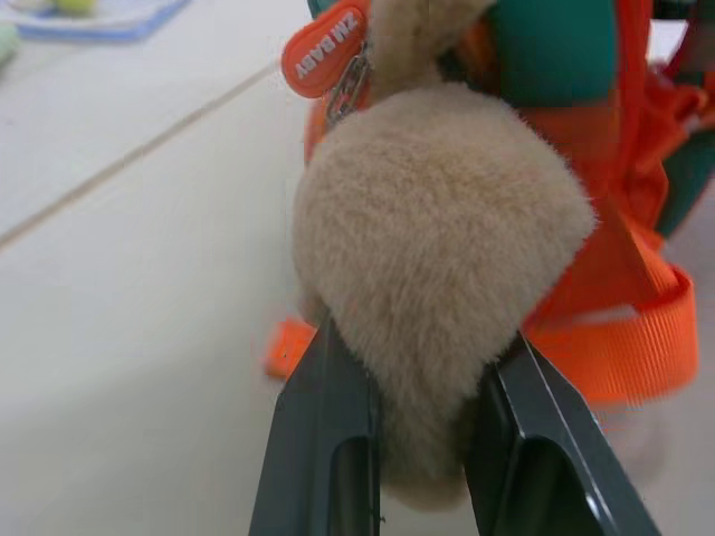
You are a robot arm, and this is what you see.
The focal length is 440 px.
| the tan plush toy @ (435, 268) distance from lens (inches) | 2.5 |
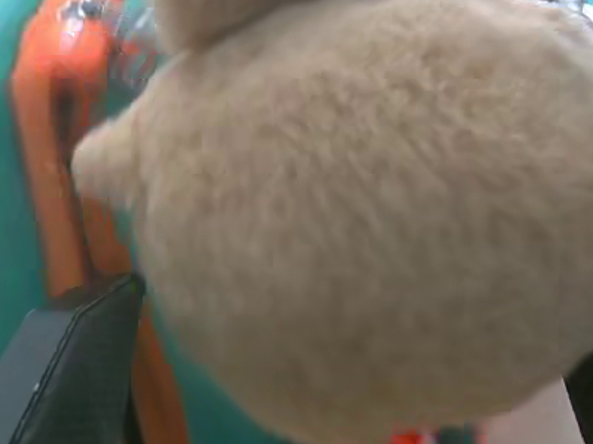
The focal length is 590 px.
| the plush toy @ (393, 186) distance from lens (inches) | 2.7 |
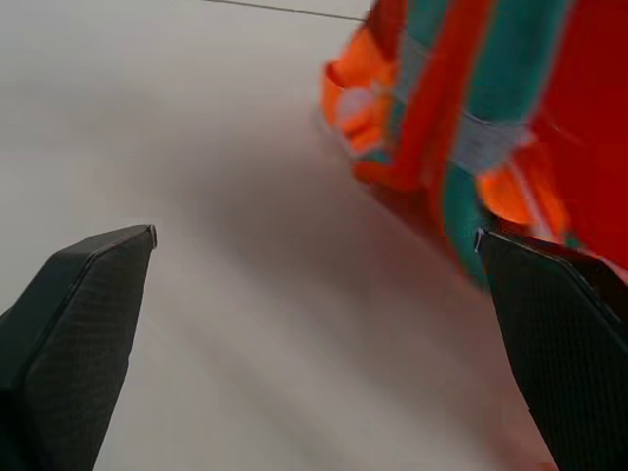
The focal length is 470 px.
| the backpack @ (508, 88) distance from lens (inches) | 5.2 |
